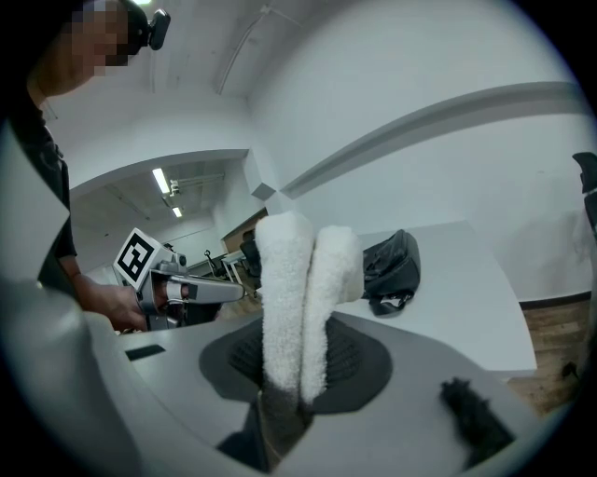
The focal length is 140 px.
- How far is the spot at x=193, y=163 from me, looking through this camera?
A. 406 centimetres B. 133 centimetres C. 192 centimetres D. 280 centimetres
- D
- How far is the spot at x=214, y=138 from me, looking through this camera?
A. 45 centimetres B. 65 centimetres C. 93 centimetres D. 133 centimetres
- D
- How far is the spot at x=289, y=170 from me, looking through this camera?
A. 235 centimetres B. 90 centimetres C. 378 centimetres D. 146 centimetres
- D
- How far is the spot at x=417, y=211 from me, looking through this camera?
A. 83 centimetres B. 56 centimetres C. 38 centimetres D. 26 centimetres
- A
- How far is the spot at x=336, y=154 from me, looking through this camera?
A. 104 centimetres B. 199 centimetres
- A
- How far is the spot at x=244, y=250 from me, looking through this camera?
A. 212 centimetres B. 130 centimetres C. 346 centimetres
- A
